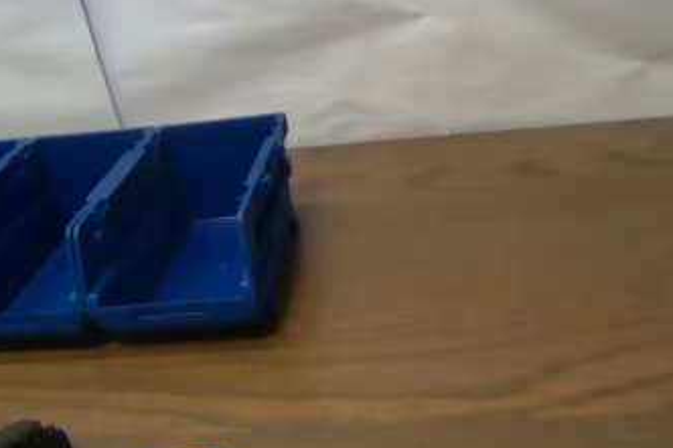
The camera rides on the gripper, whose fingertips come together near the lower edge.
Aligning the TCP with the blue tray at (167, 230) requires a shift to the left.
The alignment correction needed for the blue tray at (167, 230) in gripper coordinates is 156 mm left and 152 mm down.
